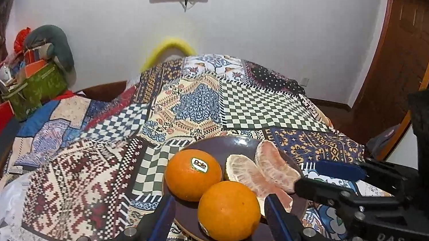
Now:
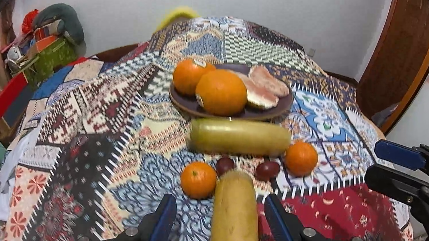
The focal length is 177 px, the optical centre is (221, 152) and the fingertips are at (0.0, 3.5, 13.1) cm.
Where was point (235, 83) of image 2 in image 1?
[247, 208]
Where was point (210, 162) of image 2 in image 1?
out of view
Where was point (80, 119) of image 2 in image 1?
[63, 214]
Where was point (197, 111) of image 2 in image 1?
[200, 237]
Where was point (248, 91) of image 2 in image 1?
[259, 199]
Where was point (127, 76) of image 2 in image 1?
[109, 160]
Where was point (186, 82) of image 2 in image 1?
[184, 190]
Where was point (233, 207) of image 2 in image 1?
out of view
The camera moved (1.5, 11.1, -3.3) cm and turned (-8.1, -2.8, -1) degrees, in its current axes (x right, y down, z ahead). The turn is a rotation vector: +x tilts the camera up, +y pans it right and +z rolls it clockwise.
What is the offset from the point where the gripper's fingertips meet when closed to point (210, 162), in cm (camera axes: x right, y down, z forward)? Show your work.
Match in image 1: out of view, so can't triangulate
Depth by eye ~ 18.8 cm
Right of the camera = (x - centre x) * depth / focal length = (210 - 221) * 18.8 / 177 = -1.2 cm
Down from the camera = (y - centre y) * depth / focal length = (162 - 152) * 18.8 / 177 = 1.1 cm
Offset = (right, down, depth) - fingertips = (-1.2, 1.1, 18.8) - (0.0, 3.5, 13.1) = (-1.2, -2.4, 5.7) cm
Would closing now pinch that exact spot? no
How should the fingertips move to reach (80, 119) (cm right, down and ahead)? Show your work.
Match in image 1: (63, 214)
Lens distortion: too large to triangulate
Depth by eye ~ 21.3 cm
Right of the camera ~ -22.6 cm
Down from the camera ~ -5.3 cm
Offset = (right, down, depth) - fingertips = (-22.6, -5.3, 21.3) - (0.0, 3.5, 13.1) = (-22.6, -8.8, 8.2) cm
Would closing now pinch that exact spot? no
